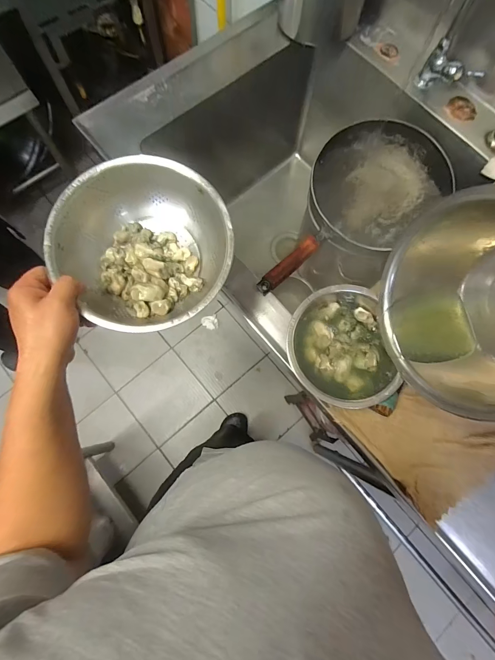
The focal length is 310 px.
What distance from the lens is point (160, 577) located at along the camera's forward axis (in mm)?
203

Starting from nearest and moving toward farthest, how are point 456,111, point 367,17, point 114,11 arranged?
point 456,111
point 367,17
point 114,11

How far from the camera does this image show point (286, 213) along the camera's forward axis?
1.09 metres

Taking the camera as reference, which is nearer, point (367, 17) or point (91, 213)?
point (91, 213)

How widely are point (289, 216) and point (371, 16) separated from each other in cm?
51.5

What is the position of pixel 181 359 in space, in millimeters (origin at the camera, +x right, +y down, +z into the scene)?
(-303, 134, 1415)

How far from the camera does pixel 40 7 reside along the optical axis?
1119 mm

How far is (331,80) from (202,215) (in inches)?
25.42

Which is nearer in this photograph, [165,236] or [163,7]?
[165,236]

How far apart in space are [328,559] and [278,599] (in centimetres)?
7.1

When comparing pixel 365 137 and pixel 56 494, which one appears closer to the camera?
pixel 56 494

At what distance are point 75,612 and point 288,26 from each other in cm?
99.3

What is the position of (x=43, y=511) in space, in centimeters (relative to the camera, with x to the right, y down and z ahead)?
(-21.4, 19.0, 32.5)

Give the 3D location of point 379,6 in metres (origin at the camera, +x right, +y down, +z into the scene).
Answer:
(0.298, -0.729, 0.703)

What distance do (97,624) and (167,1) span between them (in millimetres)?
1998

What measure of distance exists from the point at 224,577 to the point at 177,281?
339mm

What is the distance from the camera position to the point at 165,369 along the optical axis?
4.599ft

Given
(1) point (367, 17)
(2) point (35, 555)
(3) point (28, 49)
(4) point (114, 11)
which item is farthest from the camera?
(4) point (114, 11)

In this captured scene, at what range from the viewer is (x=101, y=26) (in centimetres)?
133.0

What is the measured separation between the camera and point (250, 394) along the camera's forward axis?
4.551 feet

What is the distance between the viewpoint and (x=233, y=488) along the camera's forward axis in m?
0.34

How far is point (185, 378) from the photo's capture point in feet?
4.58

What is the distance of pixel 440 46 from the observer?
60.1cm
